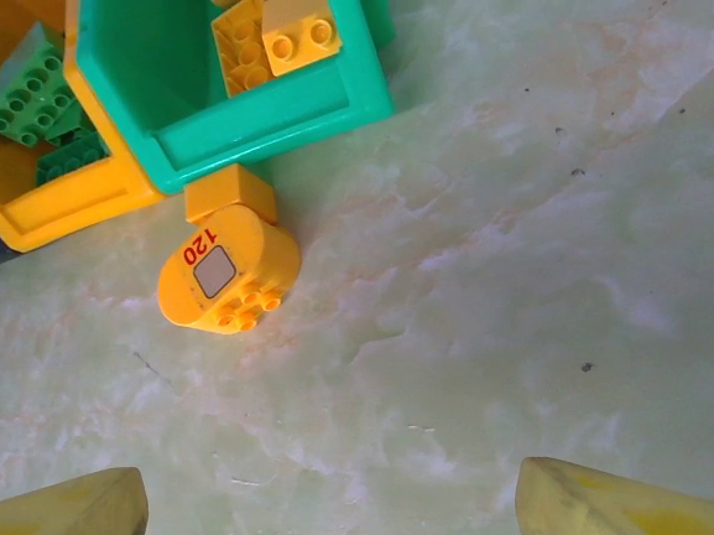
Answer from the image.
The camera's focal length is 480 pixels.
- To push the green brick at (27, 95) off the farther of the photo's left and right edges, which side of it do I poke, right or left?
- left
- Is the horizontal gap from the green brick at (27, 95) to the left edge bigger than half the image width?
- no
